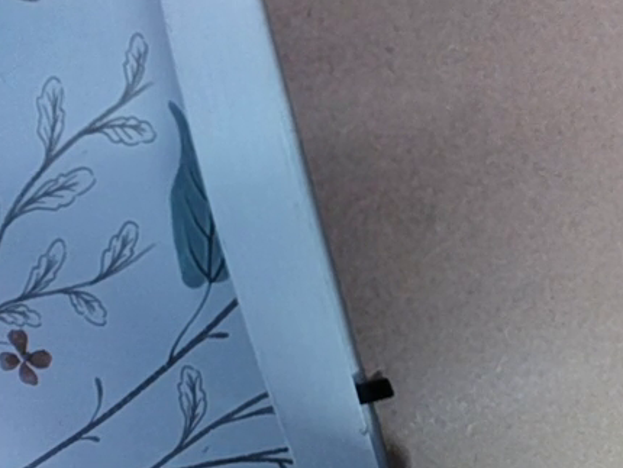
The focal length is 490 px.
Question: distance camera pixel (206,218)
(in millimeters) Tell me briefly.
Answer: Roughly 93 millimeters.

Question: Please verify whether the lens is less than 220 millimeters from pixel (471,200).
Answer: yes

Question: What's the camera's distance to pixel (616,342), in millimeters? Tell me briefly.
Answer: Estimated at 97 millimeters.

